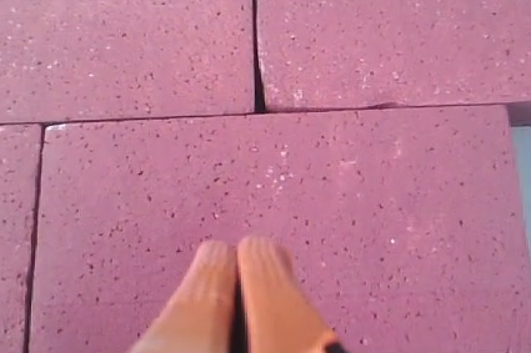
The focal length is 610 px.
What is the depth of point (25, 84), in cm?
33.5
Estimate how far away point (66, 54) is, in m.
0.34
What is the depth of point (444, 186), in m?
0.30
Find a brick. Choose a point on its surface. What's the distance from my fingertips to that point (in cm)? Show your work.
Where the fingertips would meet: pixel (240, 285), depth ≈ 12.0 cm
Brick: pixel (392, 205), depth ≈ 30.1 cm
Forward = object depth - fingertip depth = 30.1 - 12.0 = 18.1 cm
Right of the fingertips ≈ 7.4 cm
Down from the fingertips ≈ 0.9 cm
Straight-line distance = sqrt(forward^2 + right^2 + down^2) = sqrt(18.1^2 + 7.4^2 + 0.9^2) = 19.6 cm
